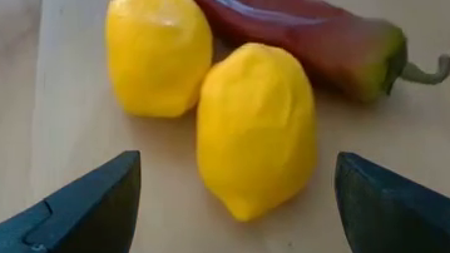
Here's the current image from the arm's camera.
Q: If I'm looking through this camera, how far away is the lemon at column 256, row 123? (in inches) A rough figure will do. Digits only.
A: 6
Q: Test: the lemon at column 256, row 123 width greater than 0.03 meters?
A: yes
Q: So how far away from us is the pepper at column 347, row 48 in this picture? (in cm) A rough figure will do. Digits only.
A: 17
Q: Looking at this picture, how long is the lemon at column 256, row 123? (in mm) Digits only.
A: 64
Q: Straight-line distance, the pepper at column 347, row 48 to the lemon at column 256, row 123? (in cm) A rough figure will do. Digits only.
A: 6
